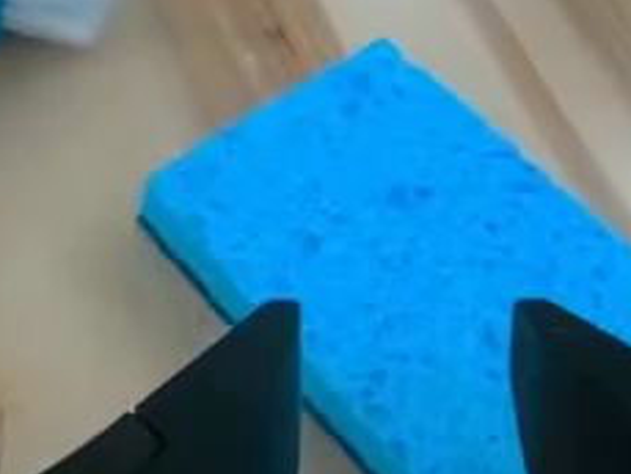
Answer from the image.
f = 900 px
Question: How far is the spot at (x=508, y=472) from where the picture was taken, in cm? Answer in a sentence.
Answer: The spot at (x=508, y=472) has a depth from the camera of 13.5 centimetres.

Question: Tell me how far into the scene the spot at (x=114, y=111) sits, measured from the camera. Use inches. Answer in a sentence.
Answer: The z-distance from the camera to the spot at (x=114, y=111) is 7.2 inches.

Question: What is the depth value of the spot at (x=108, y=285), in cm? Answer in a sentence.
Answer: Along the camera's viewing axis, the spot at (x=108, y=285) is 16.0 centimetres out.

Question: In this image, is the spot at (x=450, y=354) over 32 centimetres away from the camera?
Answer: no

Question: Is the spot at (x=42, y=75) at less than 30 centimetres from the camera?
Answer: yes

